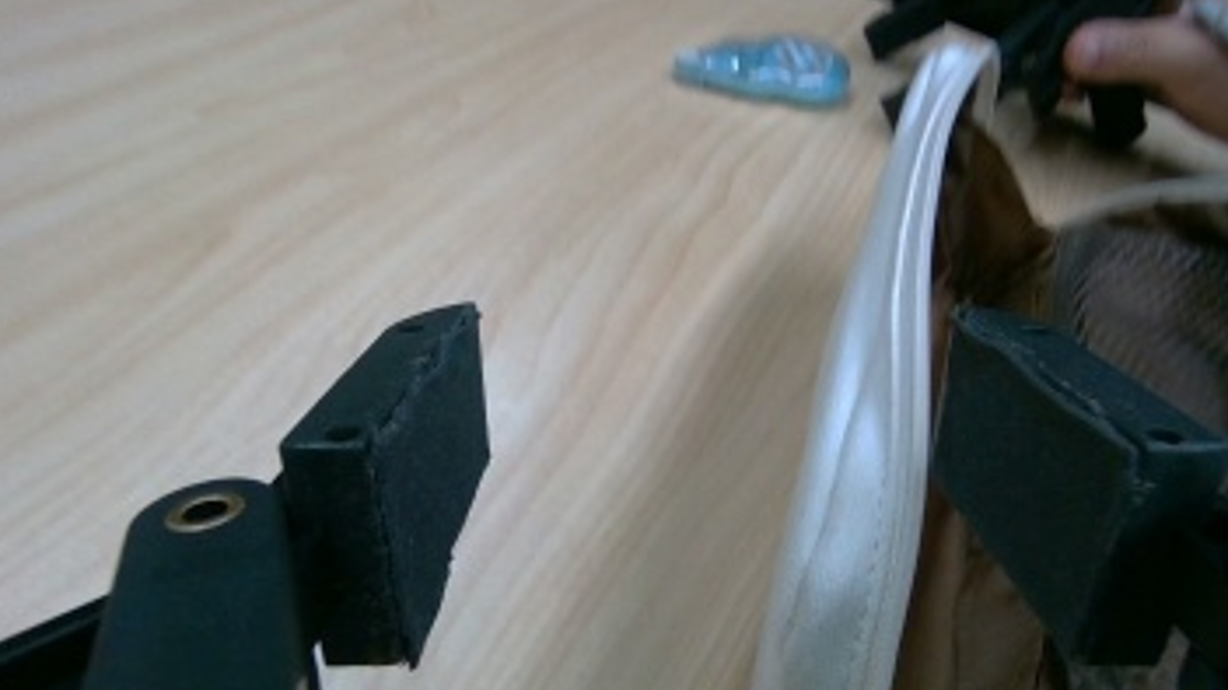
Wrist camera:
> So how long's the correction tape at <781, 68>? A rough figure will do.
End to end, the correction tape at <781, 68> spans about 9cm.
